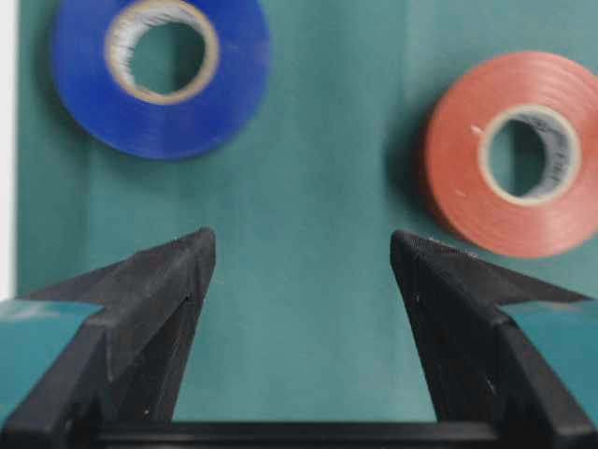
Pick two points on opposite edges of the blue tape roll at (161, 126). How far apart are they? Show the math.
True size ~ 7.2 cm
Edge pixels: (54, 79), (265, 79)
Size in pixels = 265 - 54 = 211 px
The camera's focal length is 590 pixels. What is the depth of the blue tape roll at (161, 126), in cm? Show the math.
Depth = focal length * true size / size in pixels = 590 * 7.2 / 211 = 20.1 cm
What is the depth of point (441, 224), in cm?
22.4
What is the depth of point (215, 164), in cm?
22.3
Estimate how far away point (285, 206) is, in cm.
22.5
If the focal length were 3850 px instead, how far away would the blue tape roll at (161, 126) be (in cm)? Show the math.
Depth = focal length * true size / size in pixels = 3850 * 7.2 / 211 = 131.4 cm
